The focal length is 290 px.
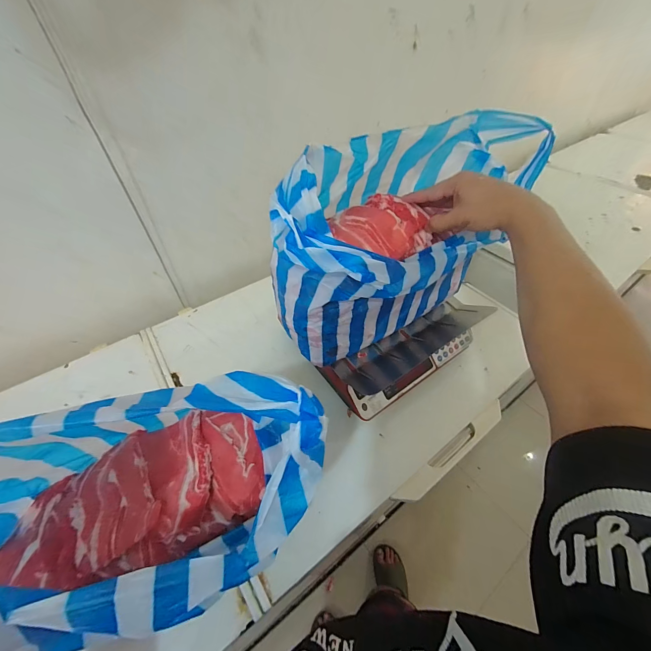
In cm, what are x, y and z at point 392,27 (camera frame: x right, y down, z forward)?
(16.5, -73.4, 72.1)

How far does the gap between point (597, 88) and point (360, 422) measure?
211.0cm

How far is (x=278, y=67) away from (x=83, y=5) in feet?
1.16

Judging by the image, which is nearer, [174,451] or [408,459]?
[174,451]

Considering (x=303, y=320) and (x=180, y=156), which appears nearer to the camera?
(x=303, y=320)

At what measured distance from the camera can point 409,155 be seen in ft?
1.66

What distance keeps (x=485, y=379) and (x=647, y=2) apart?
1.94 meters

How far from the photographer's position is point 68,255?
0.72 metres

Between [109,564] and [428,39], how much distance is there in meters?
1.28

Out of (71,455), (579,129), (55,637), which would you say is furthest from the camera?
(579,129)

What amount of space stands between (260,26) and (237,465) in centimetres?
82.6

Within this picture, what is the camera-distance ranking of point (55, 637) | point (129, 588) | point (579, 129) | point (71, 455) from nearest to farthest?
1. point (129, 588)
2. point (55, 637)
3. point (71, 455)
4. point (579, 129)

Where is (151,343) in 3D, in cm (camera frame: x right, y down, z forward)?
(-43.3, 4.5, 72.5)

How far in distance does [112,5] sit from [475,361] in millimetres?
937

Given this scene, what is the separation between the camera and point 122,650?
399 millimetres

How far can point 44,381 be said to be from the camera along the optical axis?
2.153 ft

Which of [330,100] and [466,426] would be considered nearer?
[466,426]

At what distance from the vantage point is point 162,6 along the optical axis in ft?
1.67

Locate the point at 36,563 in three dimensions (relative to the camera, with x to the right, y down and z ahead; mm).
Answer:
(-337, 277, 341)

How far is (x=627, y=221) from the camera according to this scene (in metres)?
1.04

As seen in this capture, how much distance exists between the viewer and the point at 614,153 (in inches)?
56.29

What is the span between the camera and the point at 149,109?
1.880 feet

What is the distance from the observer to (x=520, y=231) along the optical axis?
34.1 centimetres
